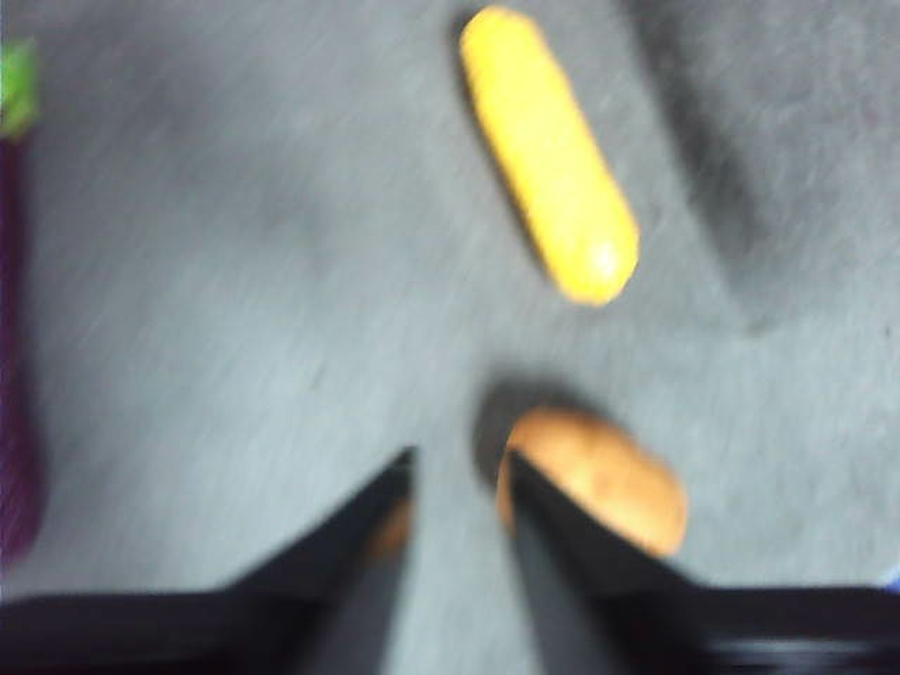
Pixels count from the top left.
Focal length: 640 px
Per the wrist feed, pointing the jaws at the long yellow cob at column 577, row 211 needs a move up.
Right now, the tan potato at column 592, row 460 is 0.134m from the gripper tips.
The left/right displacement of the long yellow cob relative to the tool tip is 0.050m right.
